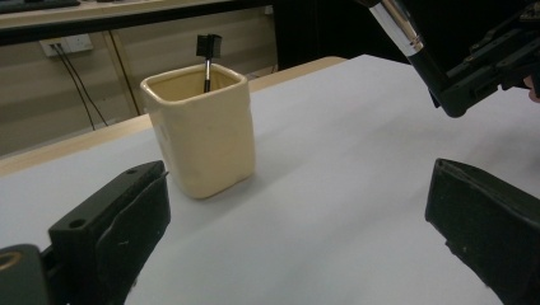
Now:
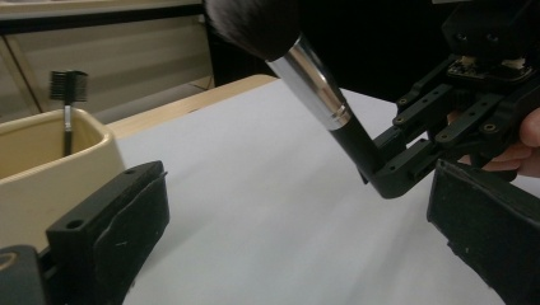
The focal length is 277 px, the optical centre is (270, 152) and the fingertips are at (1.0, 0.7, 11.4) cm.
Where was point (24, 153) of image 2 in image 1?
[178, 95]
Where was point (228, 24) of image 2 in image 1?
out of view
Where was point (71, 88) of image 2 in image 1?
[211, 47]
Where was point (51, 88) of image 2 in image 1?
[197, 48]
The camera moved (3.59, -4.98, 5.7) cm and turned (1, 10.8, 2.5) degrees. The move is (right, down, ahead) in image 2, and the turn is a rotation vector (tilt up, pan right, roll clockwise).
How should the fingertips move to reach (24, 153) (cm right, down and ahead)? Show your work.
Match in image 1: (178, 95)
Lens distortion: small
Without the rotation = (178, 95) rotated by (-1, -10.8, -2.5) degrees = (113, 101)
Shift in x = 113 - 24 = 89 px
Pixels from centre = 113 - 270 = -157 px
Depth = (focal length * move right - pixels from centre * move ahead) / shift = (277 * 3.59 - (-157) * 5.7) / 89 = (994.43 - (-894.9)) / 89 = 1889.33 / 89 = 21.2 cm
Right of the camera ≈ -19.0 cm
Down from the camera ≈ 0.0 cm
From the fingertips = (right, down, depth) - fingertips = (-19.0, 0.0, 21.2) - (1.0, 0.7, 11.4) = (-20.0, -0.7, 9.8) cm
Would closing now pinch that exact spot? no
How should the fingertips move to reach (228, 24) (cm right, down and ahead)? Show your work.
Match in image 1: out of view, so can't triangulate
Depth by eye ≈ 11.3 cm
Right of the camera = (x - centre x) * depth / focal length = (228 - 270) * 11.3 / 277 = -1.7 cm
Down from the camera = (y - centre y) * depth / focal length = (24 - 152) * 11.3 / 277 = -5.2 cm
From the fingertips = (right, down, depth) - fingertips = (-1.7, -5.2, 11.3) - (1.0, 0.7, 11.4) = (-2.7, -5.9, -0.1) cm
Would closing now pinch that exact spot? no
